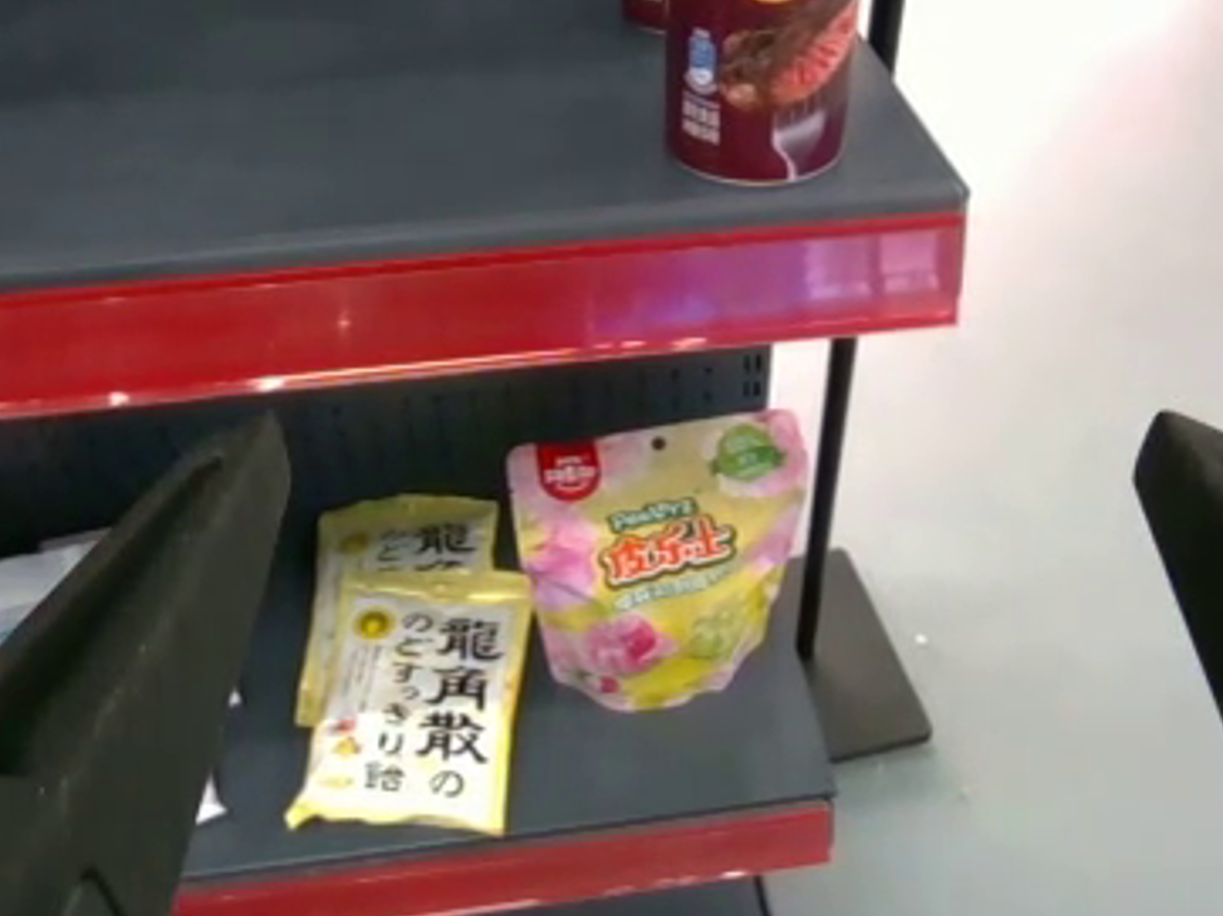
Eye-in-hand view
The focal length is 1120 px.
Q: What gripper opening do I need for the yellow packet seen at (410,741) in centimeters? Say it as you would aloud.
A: twelve centimetres
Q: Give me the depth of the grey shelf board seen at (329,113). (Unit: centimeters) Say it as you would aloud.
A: forty-five centimetres
